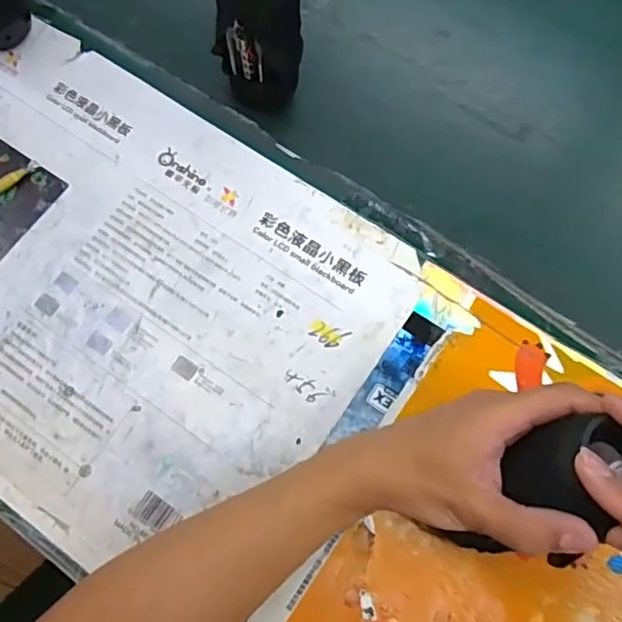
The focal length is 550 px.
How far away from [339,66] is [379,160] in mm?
116

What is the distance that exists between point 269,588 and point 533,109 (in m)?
0.52

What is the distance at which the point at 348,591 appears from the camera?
410mm

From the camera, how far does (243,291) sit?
476mm

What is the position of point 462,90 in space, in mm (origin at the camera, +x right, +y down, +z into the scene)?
(149, -222, 580)

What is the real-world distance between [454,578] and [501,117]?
0.43 m

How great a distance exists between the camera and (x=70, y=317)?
458 millimetres

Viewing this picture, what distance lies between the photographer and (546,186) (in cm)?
55.1

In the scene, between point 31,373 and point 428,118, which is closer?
point 31,373

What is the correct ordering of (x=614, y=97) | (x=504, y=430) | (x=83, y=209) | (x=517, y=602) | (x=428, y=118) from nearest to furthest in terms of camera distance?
(x=504, y=430) < (x=517, y=602) < (x=83, y=209) < (x=428, y=118) < (x=614, y=97)

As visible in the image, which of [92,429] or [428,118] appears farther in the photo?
[428,118]

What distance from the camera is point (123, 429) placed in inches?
17.08

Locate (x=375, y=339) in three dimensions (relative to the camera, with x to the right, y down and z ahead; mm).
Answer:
(51, 24, 469)

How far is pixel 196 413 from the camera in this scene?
0.44 m

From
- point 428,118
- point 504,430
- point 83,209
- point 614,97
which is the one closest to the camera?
point 504,430

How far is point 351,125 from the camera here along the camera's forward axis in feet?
1.79

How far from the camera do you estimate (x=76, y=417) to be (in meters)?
0.43

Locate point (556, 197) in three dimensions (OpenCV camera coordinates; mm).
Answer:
(227, -106, 546)

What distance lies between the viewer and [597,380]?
0.47 metres

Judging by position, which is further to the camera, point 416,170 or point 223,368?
point 416,170

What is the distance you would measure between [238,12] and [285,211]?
0.530ft

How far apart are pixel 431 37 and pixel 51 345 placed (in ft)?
1.60

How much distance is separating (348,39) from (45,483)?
1.669ft
